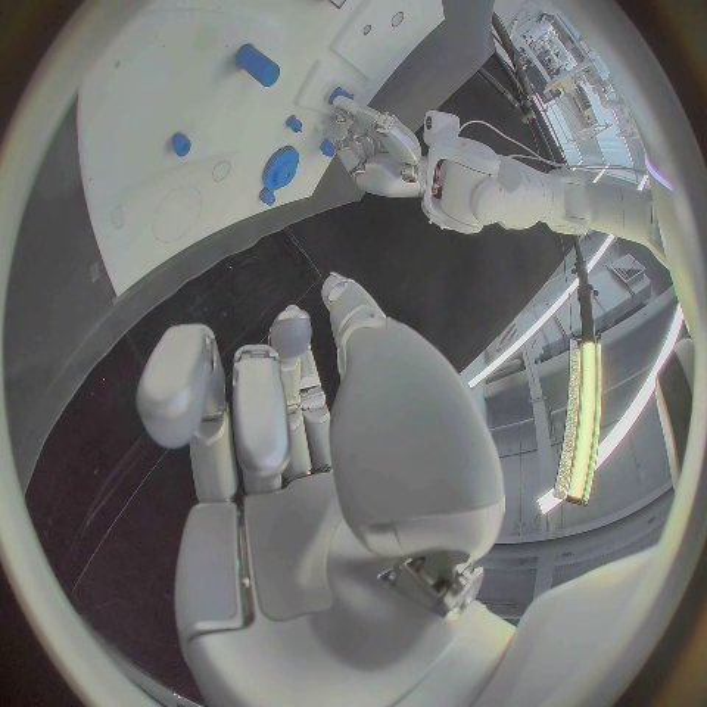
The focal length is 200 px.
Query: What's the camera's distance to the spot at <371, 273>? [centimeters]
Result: That's 102.8 centimeters.
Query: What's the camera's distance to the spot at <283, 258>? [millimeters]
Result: Somewhere near 944 millimeters.
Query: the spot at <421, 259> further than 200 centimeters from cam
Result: no
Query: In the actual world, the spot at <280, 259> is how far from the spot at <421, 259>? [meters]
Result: Best guess: 0.730 meters.
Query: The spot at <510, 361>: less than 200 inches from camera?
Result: yes
